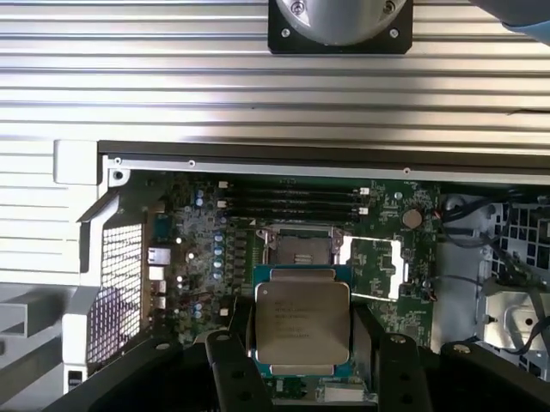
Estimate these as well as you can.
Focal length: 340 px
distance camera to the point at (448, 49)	37 cm
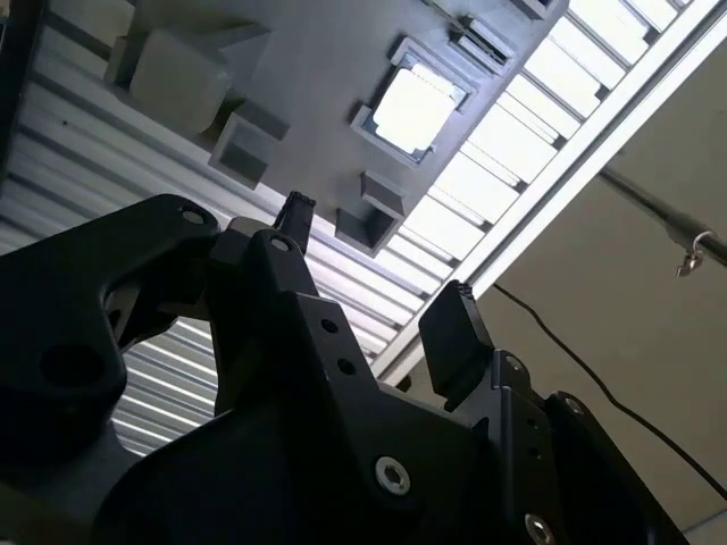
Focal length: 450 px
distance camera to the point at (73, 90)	30 cm
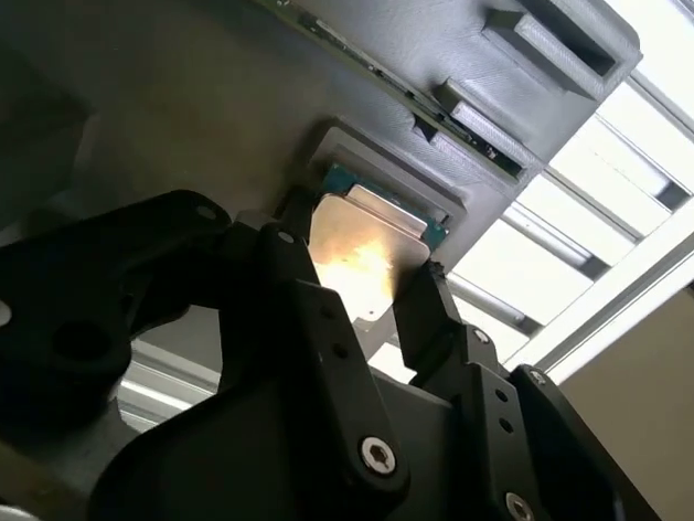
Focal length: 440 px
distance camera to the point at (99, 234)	8 cm
